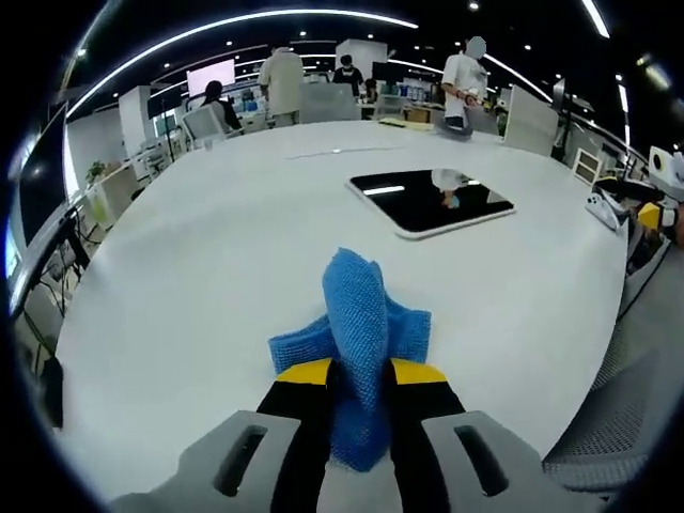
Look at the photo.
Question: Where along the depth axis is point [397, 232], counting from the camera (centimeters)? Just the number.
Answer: 22.6

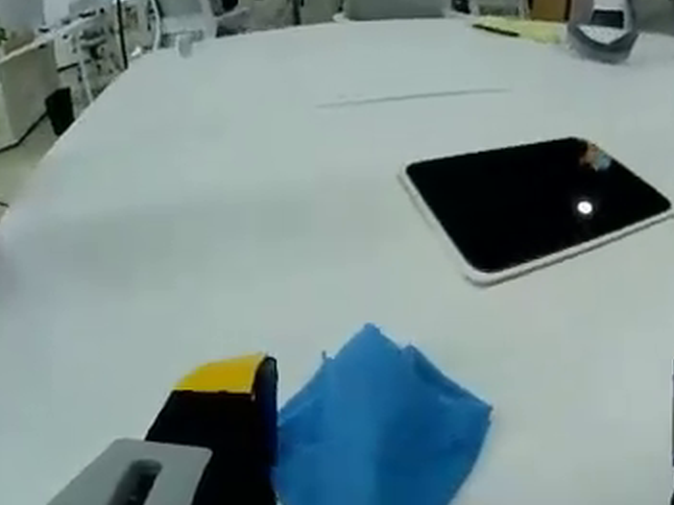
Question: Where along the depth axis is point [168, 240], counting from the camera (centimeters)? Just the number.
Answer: 33.7

